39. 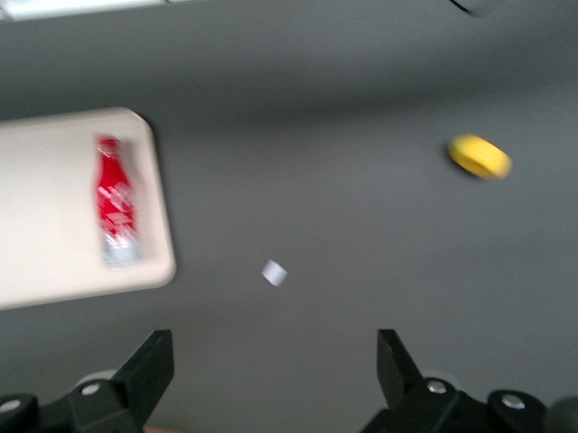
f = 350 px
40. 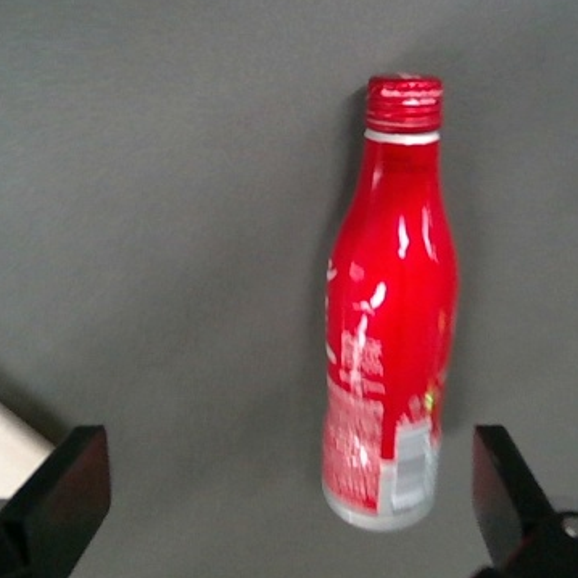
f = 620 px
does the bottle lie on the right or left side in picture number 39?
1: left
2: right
1: left
